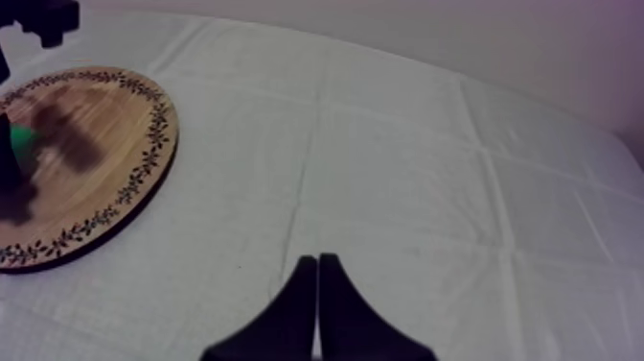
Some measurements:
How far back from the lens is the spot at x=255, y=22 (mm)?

584

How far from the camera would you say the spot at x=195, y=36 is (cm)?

52.3

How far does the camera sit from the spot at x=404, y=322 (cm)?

28.3

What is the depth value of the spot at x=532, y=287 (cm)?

33.2

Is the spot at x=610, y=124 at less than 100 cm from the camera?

yes

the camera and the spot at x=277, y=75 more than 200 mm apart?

yes

